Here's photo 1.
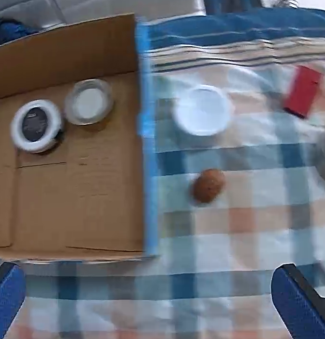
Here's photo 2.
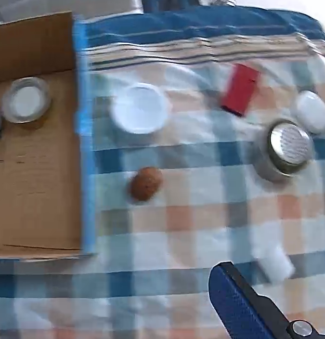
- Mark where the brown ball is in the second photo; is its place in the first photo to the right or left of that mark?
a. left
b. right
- b.
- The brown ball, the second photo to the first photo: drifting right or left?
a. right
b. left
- a.
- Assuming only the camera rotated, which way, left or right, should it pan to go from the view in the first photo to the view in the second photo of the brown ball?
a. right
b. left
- a.
